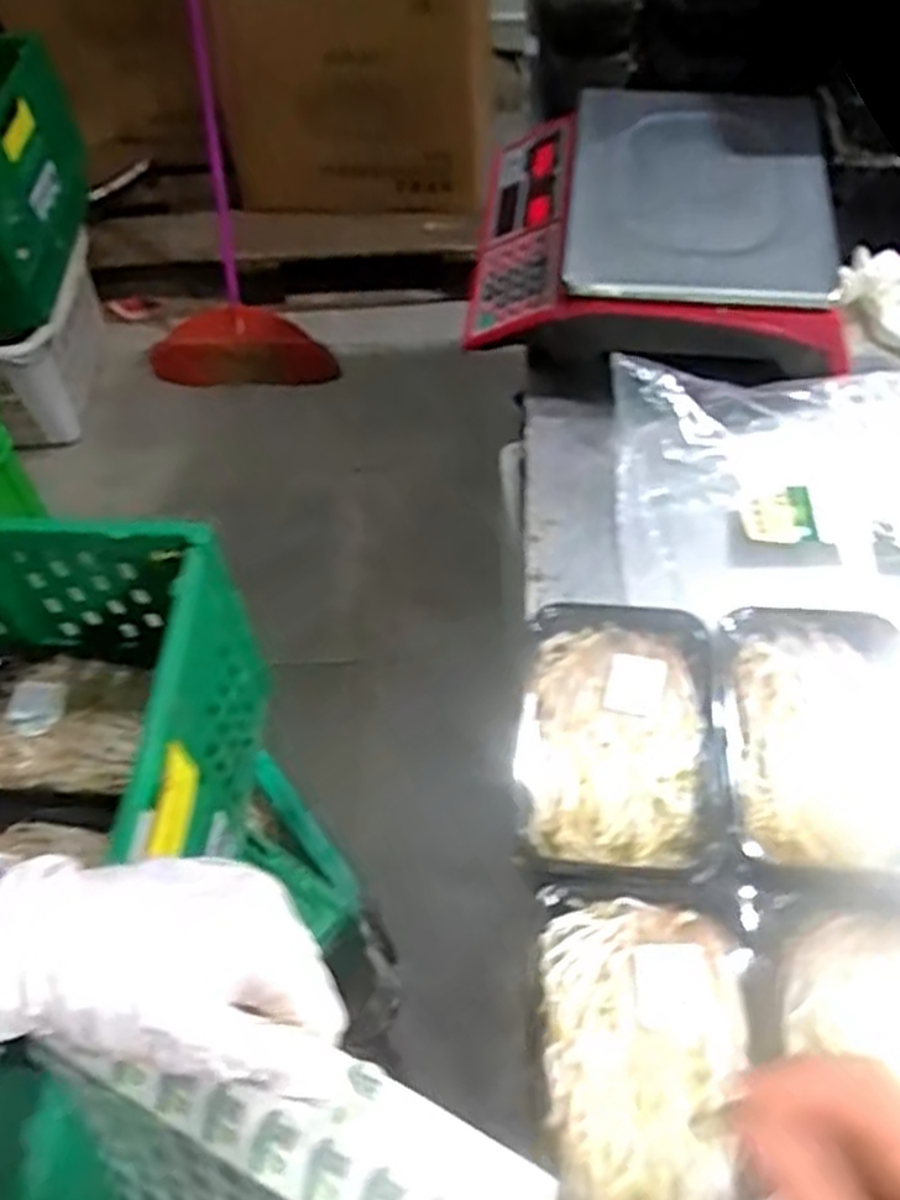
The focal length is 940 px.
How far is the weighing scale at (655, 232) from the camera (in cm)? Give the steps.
Edges: (477, 251), (839, 251)
Real span ≈ 33.7 cm
Span in pixels = 839 − 477 = 362 px
Distance from the camera = focal length × real span / span in pixels = 940 × 33.7 / 362 = 87.5 cm
